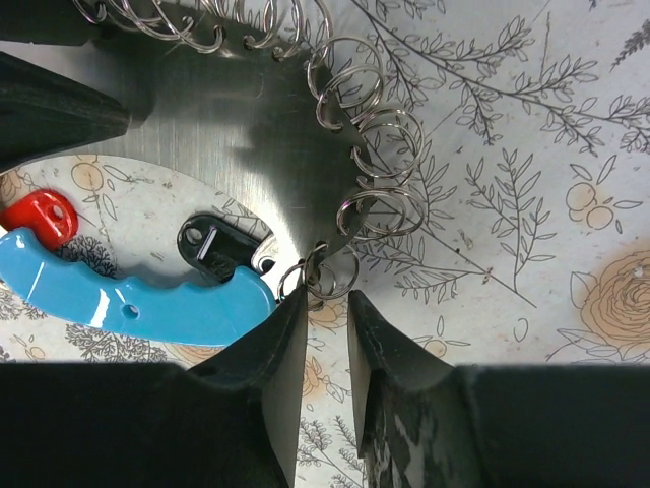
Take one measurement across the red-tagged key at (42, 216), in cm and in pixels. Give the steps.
Physical span ~ 2.5 cm
Edges: (16, 203), (75, 232)
Span in the image = sqrt((75 - 16)**2 + (232 - 203)**2) = 66 px
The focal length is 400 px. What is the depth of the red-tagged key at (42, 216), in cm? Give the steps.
Distance from the camera = focal length * physical span / span in the image = 400 * 2.5 / 66 = 15.2 cm
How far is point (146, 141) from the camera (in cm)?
13.9
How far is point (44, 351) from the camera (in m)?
0.190
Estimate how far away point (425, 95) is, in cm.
12.3
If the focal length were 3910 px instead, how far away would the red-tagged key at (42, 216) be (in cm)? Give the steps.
Distance from the camera = focal length * physical span / span in the image = 3910 * 2.5 / 66 = 148.1 cm
